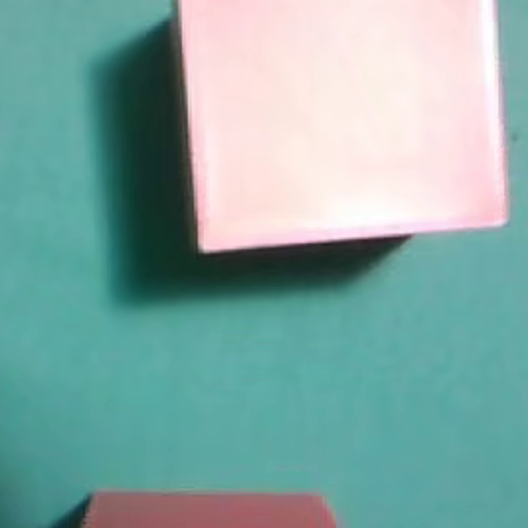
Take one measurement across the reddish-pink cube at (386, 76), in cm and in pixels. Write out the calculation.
True size ≈ 3.1 cm
Endpoints: (184, 90), (499, 69)
Size in the image = √((499 - 184)² + (90 - 69)²) = 316 px
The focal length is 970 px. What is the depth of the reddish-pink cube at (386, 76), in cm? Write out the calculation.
Depth = focal length · true size / size in the image = 970 · 3.1 / 316 = 9.5 cm
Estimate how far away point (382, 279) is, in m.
0.127
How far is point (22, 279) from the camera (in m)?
0.125
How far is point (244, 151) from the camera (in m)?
0.094
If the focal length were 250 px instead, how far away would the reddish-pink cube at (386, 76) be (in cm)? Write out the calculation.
Depth = focal length · true size / size in the image = 250 · 3.1 / 316 = 2.5 cm
